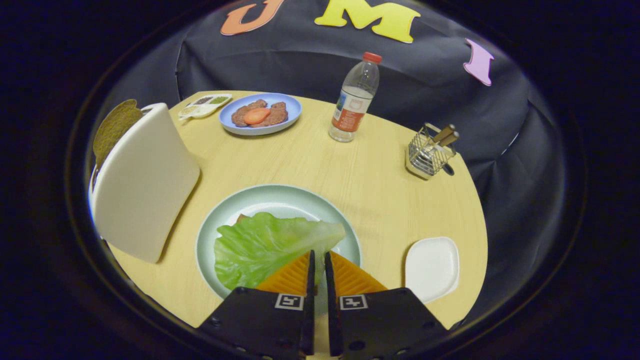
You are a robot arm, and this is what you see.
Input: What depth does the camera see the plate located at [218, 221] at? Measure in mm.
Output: 171 mm
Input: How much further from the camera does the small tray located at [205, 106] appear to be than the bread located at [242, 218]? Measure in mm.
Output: 139 mm
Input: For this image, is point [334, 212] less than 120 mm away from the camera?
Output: no
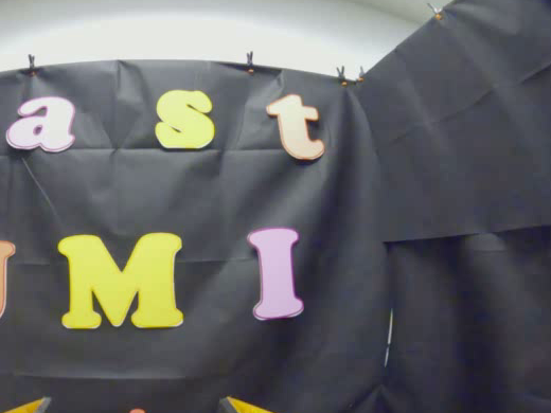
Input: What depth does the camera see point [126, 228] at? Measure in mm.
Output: 892 mm
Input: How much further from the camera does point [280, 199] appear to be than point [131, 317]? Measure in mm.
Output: 267 mm
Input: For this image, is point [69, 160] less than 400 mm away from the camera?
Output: no
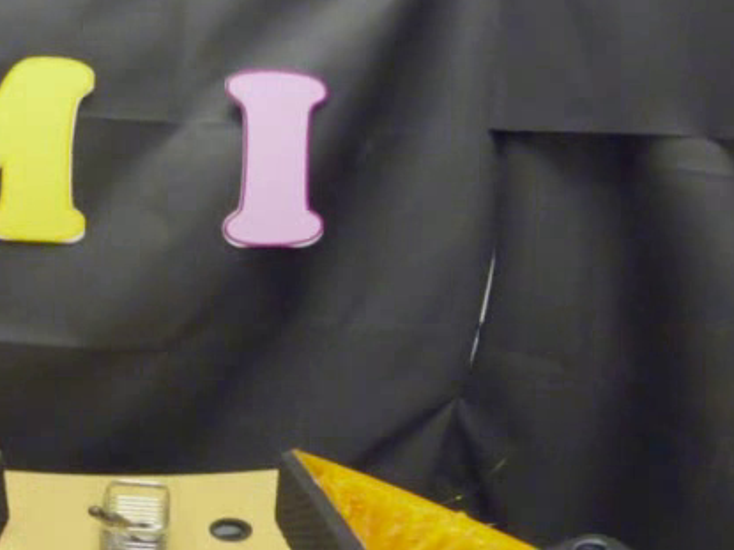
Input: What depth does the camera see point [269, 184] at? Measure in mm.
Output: 847 mm
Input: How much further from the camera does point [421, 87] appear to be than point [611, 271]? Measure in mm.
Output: 126 mm
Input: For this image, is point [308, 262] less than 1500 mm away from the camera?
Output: yes
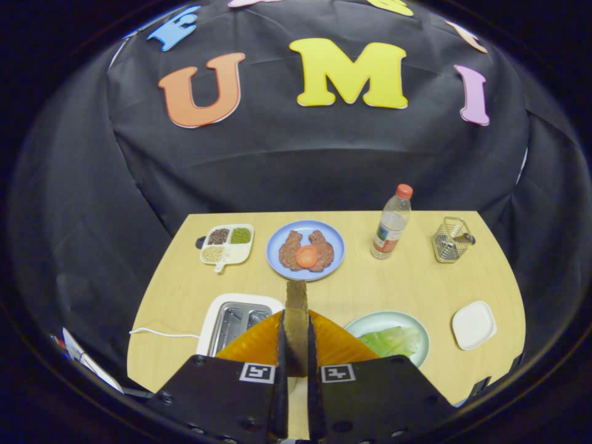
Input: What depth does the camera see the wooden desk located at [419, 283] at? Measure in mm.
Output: 408 mm
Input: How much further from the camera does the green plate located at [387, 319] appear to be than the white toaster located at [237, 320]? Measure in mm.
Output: 80 mm
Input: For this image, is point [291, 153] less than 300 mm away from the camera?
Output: no
